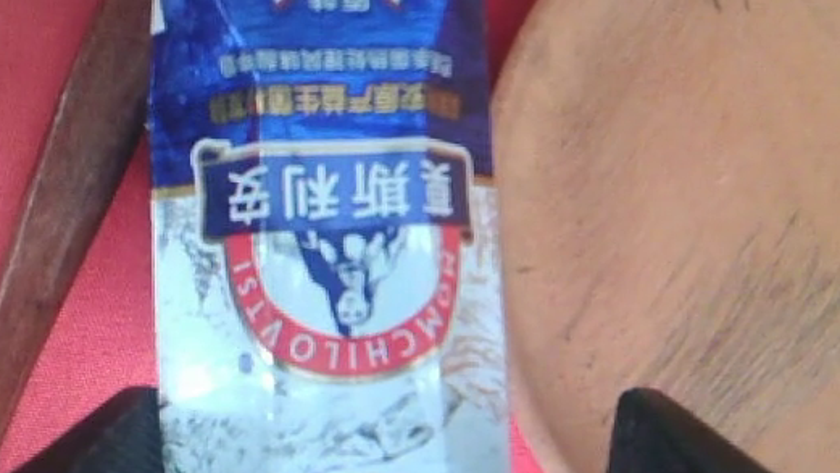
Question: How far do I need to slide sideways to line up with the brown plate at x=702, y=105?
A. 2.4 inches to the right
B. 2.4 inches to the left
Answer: A

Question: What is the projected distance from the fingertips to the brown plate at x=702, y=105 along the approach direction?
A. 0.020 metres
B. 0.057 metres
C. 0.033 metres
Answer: B

